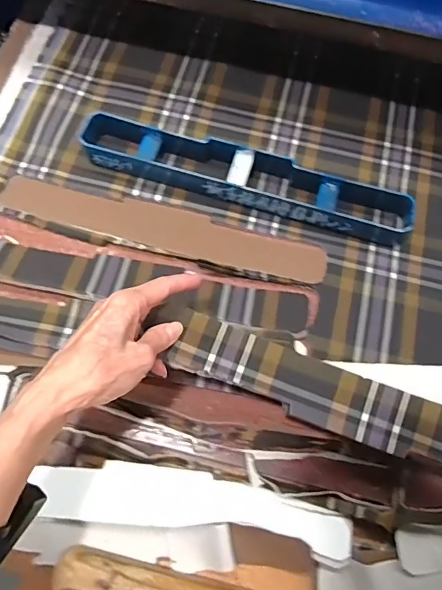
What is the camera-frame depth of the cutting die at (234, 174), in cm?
50.4
